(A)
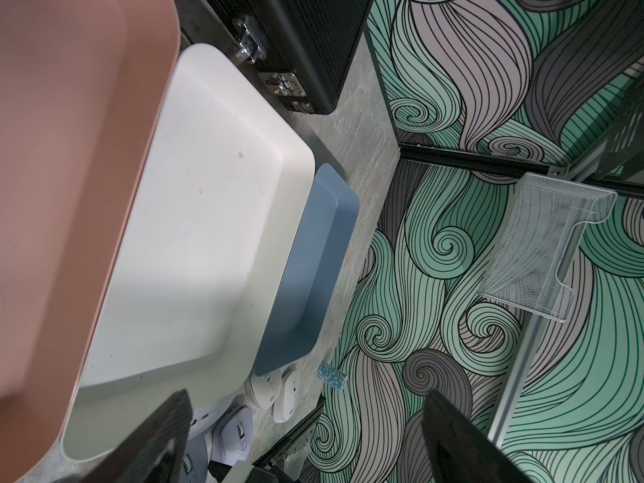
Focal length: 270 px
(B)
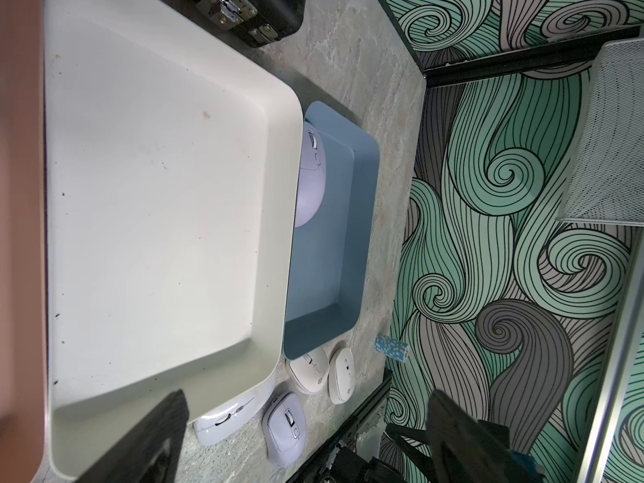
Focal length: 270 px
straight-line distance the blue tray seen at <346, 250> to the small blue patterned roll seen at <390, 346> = 0.294 m.
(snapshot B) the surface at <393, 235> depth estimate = 0.635 m.
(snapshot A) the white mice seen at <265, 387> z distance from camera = 0.402 m.
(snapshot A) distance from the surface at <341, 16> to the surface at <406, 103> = 0.439 m.
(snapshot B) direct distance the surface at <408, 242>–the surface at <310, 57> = 0.529 m.
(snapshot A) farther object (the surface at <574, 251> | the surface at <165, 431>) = The surface at <574, 251>.
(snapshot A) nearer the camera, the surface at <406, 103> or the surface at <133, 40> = The surface at <133, 40>.
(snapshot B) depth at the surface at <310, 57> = 0.321 m.
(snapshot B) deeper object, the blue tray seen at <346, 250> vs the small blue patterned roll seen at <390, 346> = The small blue patterned roll.
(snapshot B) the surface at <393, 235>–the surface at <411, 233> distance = 0.127 m.
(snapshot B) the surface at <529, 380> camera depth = 0.617 m.
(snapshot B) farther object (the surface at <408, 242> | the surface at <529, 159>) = The surface at <408, 242>.
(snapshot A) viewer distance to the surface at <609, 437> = 0.597 m.
